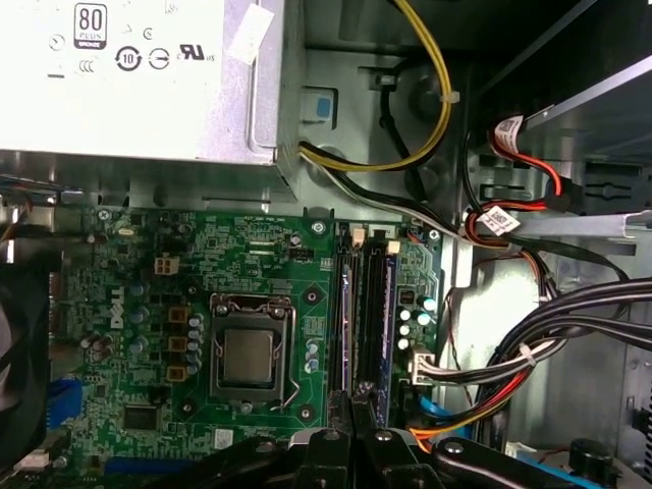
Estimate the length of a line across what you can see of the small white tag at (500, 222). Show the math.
Real span ≈ 1.4 cm
Edge pixels: (487, 211), (511, 231)
Apparent span = √((511 − 487)² + (231 − 211)²) = 31 px
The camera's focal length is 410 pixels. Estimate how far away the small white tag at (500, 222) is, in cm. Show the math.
Distance = focal length × real span ÷ apparent span = 410 × 1.4 ÷ 31 = 18.5 cm
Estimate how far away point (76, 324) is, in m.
0.251
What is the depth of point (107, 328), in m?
0.252
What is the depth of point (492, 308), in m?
0.273
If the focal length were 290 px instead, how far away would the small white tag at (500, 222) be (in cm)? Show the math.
Distance = focal length × real span ÷ apparent span = 290 × 1.4 ÷ 31 = 13.1 cm
